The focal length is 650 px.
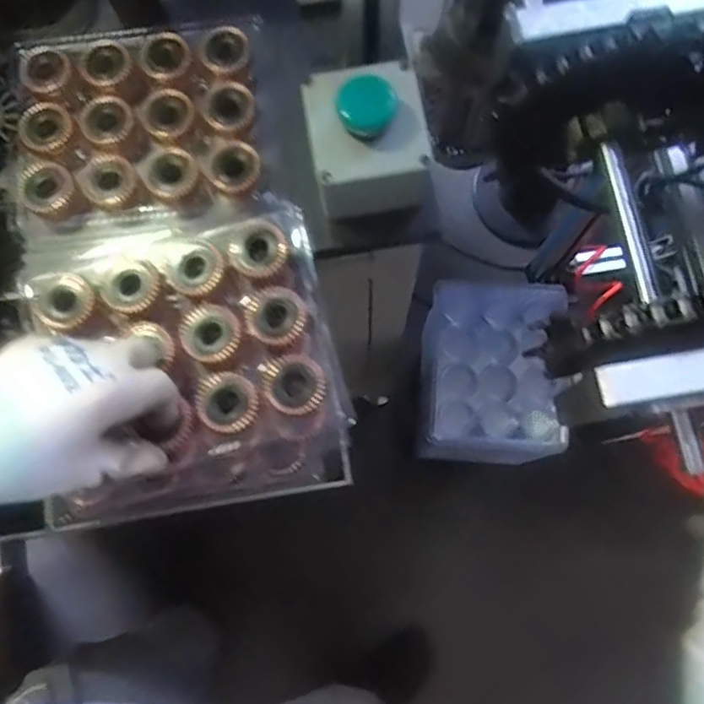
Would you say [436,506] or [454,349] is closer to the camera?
[454,349]

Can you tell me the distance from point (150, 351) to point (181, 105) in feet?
0.646

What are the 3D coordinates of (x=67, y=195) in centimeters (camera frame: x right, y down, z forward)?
(-20.3, -11.2, 46.4)

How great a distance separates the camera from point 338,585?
142.5cm

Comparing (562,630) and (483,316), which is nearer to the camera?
(483,316)

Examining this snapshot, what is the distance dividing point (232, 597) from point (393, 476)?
443 millimetres

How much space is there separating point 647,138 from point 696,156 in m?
0.055

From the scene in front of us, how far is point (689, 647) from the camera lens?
31.5 centimetres

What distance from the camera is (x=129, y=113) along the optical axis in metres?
0.469

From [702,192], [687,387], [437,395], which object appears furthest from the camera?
[437,395]

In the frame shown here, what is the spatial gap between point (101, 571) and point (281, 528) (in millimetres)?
379

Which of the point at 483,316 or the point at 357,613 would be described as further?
the point at 357,613

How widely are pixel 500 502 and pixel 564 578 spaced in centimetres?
18.5

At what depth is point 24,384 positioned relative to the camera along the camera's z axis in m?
0.328

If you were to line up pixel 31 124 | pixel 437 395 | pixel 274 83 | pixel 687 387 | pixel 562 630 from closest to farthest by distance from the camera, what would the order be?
pixel 687 387 → pixel 31 124 → pixel 274 83 → pixel 437 395 → pixel 562 630

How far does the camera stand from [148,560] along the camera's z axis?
4.638ft

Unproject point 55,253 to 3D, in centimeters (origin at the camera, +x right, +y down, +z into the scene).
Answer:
(-21.8, -7.2, 47.8)

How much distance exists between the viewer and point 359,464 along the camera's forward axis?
4.603ft

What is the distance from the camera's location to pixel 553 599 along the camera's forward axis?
4.186 ft

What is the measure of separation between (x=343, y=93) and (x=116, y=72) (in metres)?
0.192

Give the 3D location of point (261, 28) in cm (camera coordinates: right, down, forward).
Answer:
(-7.0, -24.8, 49.9)

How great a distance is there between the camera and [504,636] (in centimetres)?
128.8

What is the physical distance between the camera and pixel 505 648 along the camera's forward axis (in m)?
1.283
